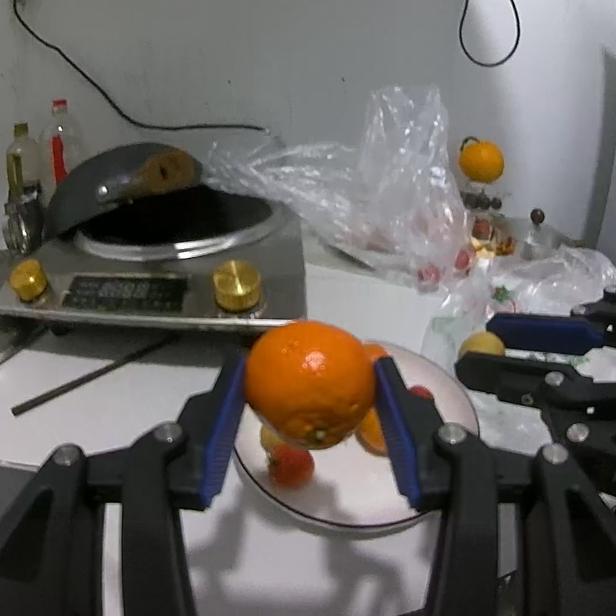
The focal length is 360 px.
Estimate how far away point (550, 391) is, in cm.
9.4
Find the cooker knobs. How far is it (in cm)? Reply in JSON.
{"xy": [237, 275], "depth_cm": 27.6}
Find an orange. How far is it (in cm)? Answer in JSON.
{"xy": [309, 384], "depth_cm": 9.8}
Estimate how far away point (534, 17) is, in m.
0.584
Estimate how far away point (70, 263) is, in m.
0.315
